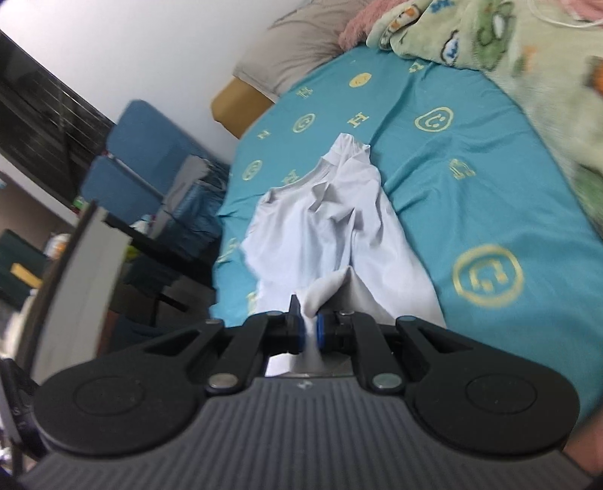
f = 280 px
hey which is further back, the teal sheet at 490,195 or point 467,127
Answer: Point 467,127.
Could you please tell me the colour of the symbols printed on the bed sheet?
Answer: Yellow
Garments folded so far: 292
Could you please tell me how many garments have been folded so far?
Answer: 292 garments
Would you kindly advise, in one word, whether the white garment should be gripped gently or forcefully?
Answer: Gently
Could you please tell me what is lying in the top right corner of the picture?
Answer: It is a soft, pale green blanket with a colourful pattern.
